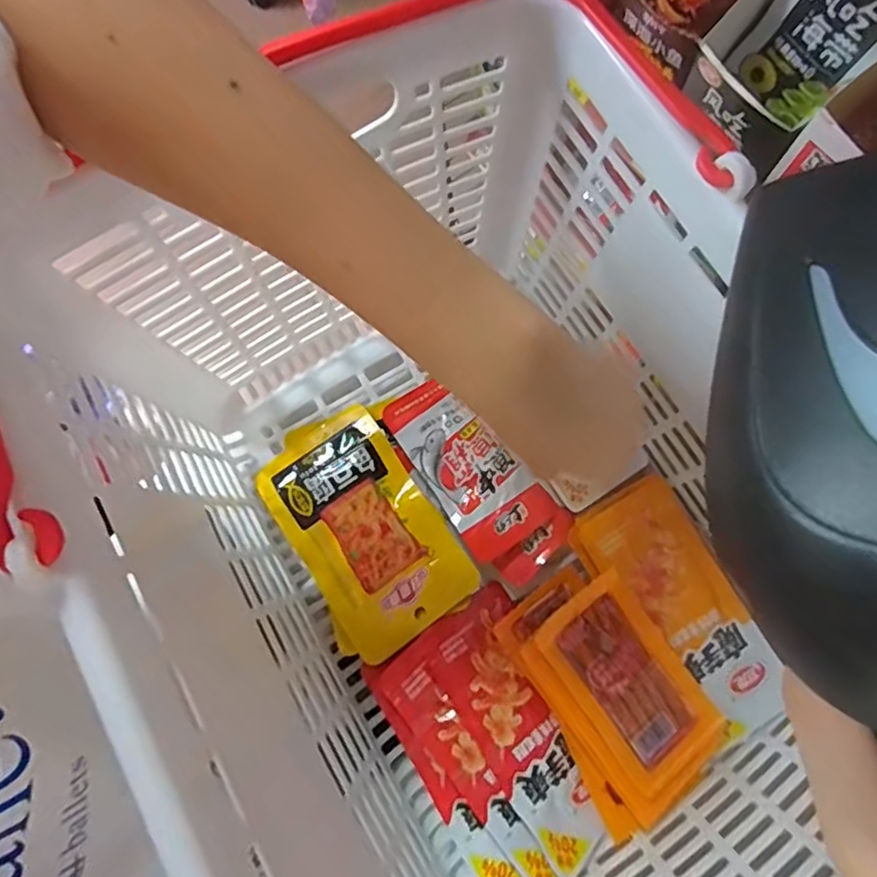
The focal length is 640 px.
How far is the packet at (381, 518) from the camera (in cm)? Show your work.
Opposite edges: (289, 434), (426, 629)
True size ≈ 15.7 cm
Apparent size = √((426 − 289)² + (629 − 434)²) = 238 px
Depth = focal length × true size / apparent size = 640 × 15.7 / 238 = 42.2 cm
